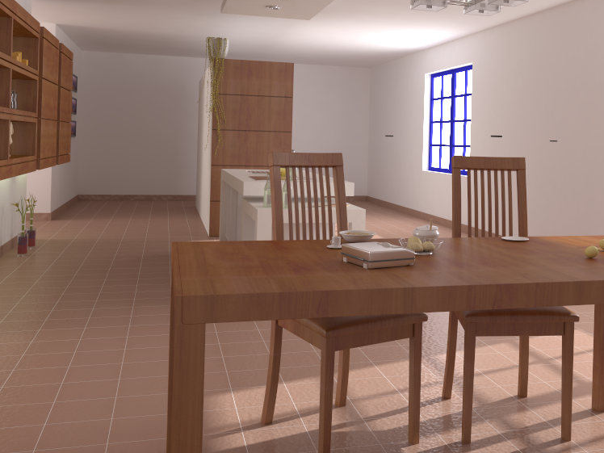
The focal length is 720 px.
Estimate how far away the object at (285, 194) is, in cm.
486.6
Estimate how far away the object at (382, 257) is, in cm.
221.3
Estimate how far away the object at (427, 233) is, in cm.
256.8
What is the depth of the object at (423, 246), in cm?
243.1
